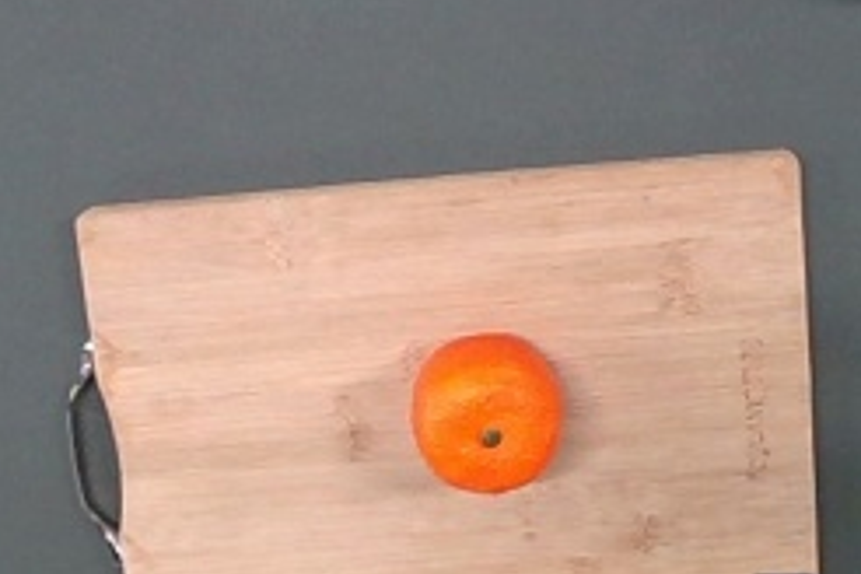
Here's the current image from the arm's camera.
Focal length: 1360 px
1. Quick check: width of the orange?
~6.3 centimeters
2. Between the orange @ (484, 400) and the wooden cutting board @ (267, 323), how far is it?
~11.6 centimeters
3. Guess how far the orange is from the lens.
~57.5 centimeters
